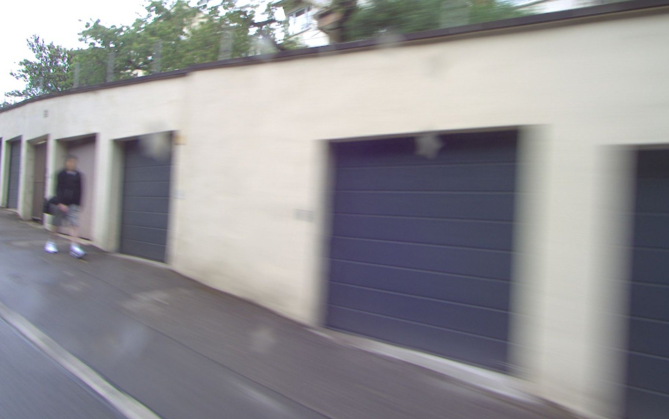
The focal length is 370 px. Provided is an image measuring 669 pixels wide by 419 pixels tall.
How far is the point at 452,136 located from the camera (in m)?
3.83

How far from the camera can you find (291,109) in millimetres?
4855

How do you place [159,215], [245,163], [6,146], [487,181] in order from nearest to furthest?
[487,181] < [245,163] < [159,215] < [6,146]

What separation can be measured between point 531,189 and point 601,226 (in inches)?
25.1

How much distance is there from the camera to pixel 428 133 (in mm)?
3911

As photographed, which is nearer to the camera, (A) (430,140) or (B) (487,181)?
(B) (487,181)

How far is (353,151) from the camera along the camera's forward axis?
4565 mm

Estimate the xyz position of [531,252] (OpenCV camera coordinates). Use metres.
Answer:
(1.75, 0.36, 3.28)

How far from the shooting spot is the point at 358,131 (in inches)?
169

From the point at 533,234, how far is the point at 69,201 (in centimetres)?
765

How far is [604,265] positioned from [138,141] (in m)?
7.88

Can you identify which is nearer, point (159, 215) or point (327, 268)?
point (327, 268)

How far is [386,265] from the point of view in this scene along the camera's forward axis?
14.0 ft

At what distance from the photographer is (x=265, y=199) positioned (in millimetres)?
5022

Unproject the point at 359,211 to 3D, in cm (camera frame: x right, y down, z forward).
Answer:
(31, 3, 448)

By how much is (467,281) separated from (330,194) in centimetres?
190

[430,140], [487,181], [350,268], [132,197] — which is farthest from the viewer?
[132,197]

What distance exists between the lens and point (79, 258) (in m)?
6.83

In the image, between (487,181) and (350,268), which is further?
(350,268)

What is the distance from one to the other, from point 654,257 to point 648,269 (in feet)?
0.34

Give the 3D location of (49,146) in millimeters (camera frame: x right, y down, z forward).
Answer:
(-8853, -1886, 11674)

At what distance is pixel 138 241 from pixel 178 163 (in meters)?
2.13

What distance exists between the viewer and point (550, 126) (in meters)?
3.27
